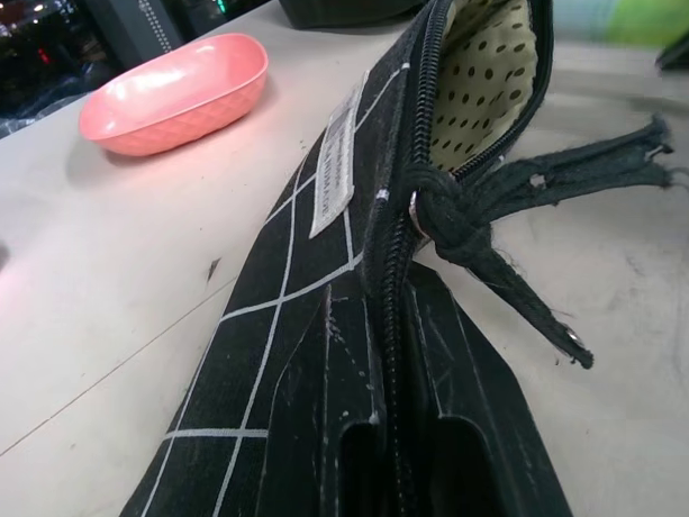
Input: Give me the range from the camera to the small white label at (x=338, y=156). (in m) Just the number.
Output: 0.138
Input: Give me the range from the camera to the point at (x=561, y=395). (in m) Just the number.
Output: 0.128
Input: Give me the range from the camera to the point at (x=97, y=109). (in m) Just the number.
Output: 0.347
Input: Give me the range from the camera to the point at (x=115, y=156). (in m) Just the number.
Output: 0.359
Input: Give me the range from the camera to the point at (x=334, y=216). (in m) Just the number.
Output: 0.126
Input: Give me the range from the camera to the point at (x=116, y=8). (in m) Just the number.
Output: 0.699
